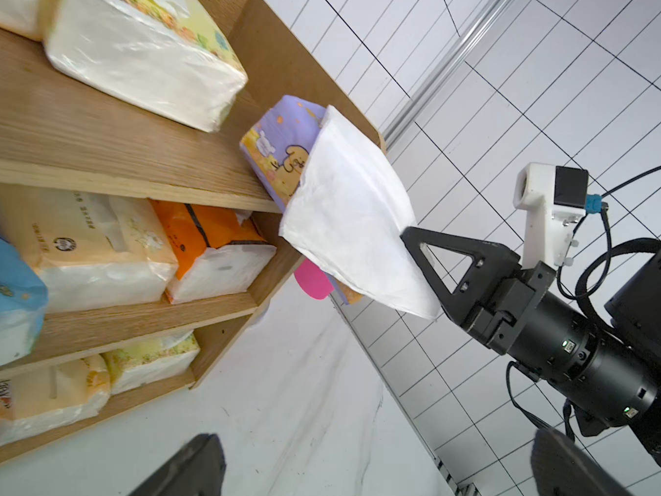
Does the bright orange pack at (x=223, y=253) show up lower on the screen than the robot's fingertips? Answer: No.
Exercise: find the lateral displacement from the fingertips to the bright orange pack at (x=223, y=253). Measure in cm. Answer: About 13.4 centimetres to the left.
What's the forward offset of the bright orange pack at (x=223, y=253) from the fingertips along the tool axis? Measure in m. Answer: Around 0.216 metres to go.
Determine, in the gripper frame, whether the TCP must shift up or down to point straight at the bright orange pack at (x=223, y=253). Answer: It's down in the gripper's frame.
